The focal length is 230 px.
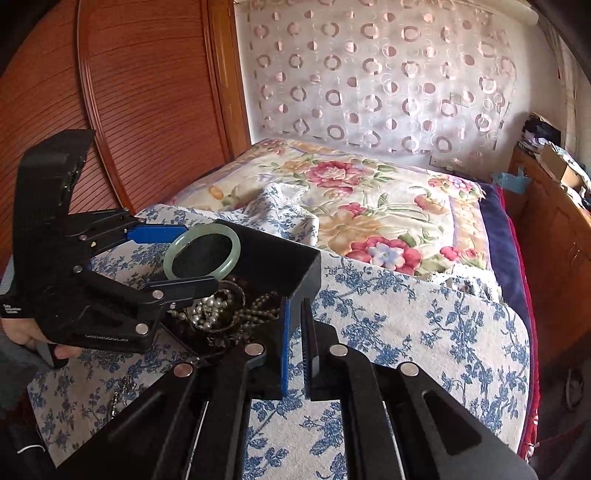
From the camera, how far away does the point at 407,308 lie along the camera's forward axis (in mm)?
203

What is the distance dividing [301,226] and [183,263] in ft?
1.78

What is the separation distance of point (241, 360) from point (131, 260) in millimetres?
326

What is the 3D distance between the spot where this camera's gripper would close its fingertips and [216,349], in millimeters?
99

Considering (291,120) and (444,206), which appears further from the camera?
(291,120)

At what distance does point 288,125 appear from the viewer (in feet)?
6.28

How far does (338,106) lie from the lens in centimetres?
160.7

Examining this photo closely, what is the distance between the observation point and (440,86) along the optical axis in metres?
1.10

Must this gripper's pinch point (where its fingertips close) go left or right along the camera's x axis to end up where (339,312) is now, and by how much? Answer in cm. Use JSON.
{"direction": "right", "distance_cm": 4.3}

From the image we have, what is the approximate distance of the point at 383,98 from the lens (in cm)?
139.7

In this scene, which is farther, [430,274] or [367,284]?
[430,274]

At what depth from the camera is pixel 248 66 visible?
1600mm

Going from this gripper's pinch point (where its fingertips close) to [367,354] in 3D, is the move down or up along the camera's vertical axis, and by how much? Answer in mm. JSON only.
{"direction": "down", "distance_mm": 55}

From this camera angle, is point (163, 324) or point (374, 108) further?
point (374, 108)

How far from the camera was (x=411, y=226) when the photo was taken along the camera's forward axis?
2.342ft

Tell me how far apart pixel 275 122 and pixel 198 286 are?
7.178 feet

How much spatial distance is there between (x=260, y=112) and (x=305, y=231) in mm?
1816

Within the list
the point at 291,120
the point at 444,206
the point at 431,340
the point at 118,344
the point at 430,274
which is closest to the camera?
the point at 118,344

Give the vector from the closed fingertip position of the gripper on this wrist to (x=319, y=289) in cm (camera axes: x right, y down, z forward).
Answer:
(2.5, 0.6, 10.4)

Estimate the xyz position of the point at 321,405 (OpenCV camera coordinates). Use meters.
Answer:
(0.021, 0.125, 0.149)

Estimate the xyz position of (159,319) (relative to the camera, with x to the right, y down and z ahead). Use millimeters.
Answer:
(-79, 41, 112)

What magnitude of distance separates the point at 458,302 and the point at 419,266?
1.385 ft

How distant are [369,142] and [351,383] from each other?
2.00 metres

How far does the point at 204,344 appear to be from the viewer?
183 millimetres

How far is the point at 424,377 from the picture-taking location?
60mm

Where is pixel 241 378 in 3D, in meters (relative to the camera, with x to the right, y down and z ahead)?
(-0.017, 0.042, 0.063)

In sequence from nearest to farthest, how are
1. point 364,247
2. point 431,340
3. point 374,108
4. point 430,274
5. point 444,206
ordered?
point 431,340
point 430,274
point 364,247
point 444,206
point 374,108
